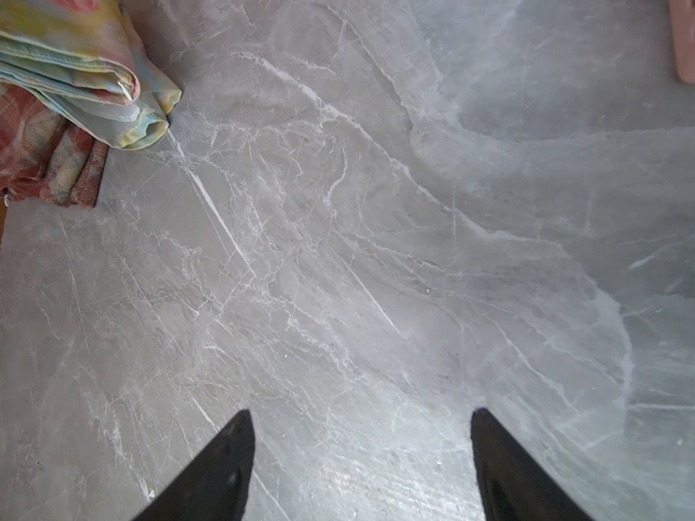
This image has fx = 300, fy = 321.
> For a narrow frame that holds only half the photo, left or right, which half should go in so the folded red-and-cream plaid skirt located at 32,151 is excluded?
a. right b. left
a.
> With y measured downward from the top of the image, whose center has the lower y number, the folded red-and-cream plaid skirt located at 32,151 or the pastel floral skirt located at 64,60?
a. the pastel floral skirt b. the folded red-and-cream plaid skirt
a.
